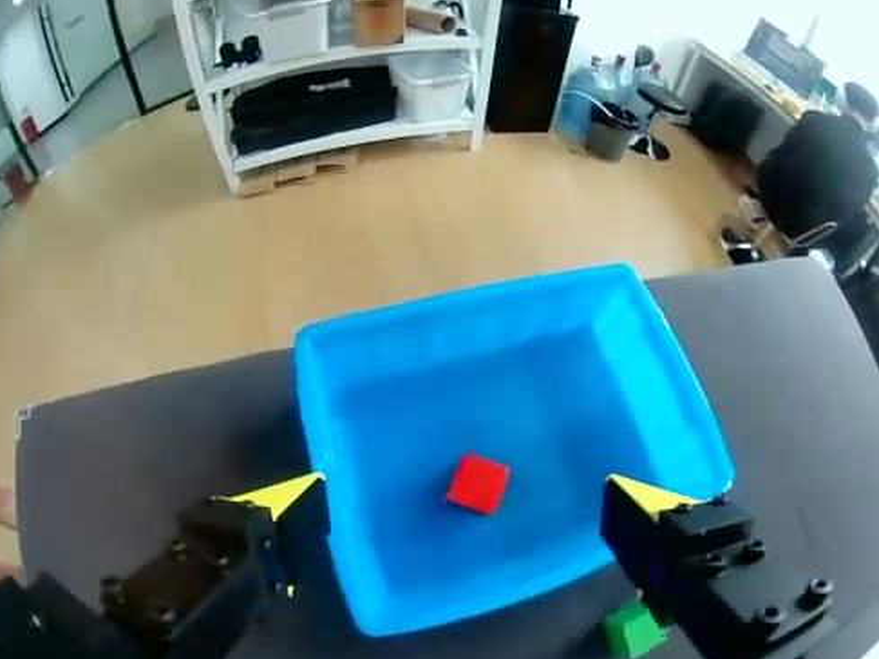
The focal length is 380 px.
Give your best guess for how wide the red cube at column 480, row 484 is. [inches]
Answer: 1 inch
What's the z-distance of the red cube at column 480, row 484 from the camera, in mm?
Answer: 206 millimeters
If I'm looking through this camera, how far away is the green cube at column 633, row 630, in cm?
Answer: 17 centimeters
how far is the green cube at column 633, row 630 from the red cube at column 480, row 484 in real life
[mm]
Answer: 142 millimeters
